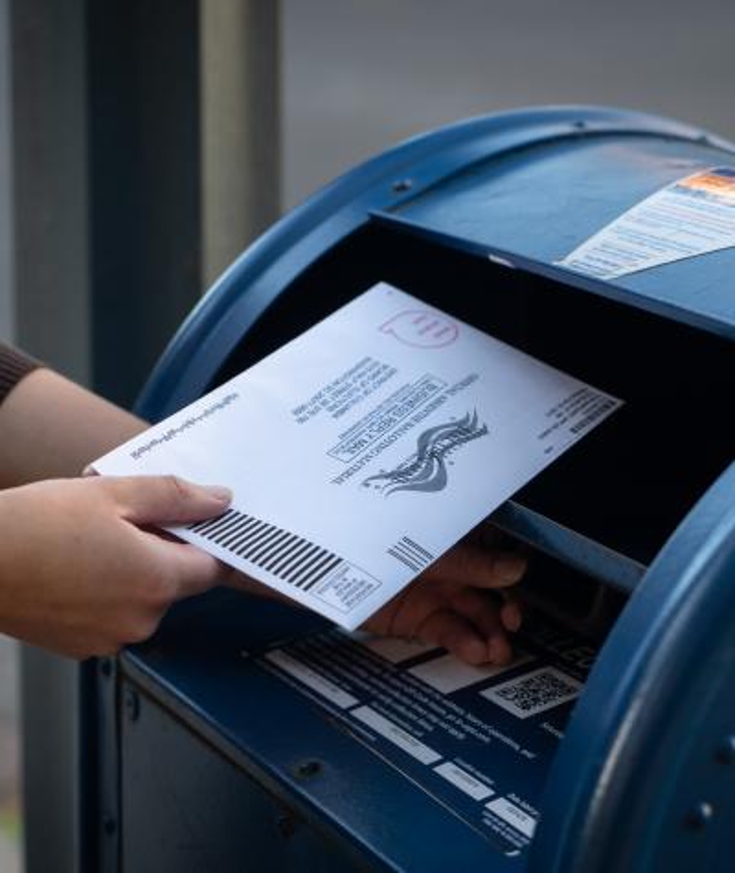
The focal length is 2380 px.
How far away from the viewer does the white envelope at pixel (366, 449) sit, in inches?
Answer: About 41.3 inches.
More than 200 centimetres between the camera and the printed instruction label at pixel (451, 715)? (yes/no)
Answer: No.
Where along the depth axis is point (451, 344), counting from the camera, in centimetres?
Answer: About 111.2 centimetres.
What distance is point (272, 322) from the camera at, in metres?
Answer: About 1.206 metres.
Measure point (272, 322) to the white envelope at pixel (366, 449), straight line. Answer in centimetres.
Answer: About 17.7 centimetres.
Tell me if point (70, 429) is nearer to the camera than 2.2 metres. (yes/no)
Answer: Yes.
